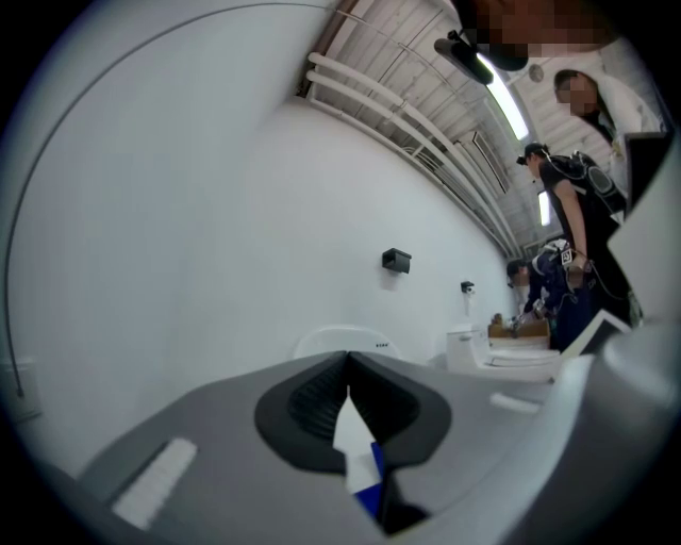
The nearer to the camera, of pixel (434, 248) and the lid at pixel (342, 342), is the lid at pixel (342, 342).
The nearer to the camera, of pixel (344, 219) and pixel (490, 312), is pixel (344, 219).
The distance from the lid at pixel (342, 342) to pixel (344, 219) is sixty-nine centimetres.
Pixel (320, 171) appears at a camera distance of ninety-two centimetres.
The distance between the lens and pixel (298, 174) is eighty-five centimetres.
The distance between the camera and pixel (297, 174) comes out to eighty-five centimetres.
From pixel (434, 248) to pixel (490, 312) it is one hundred fifty-two centimetres.
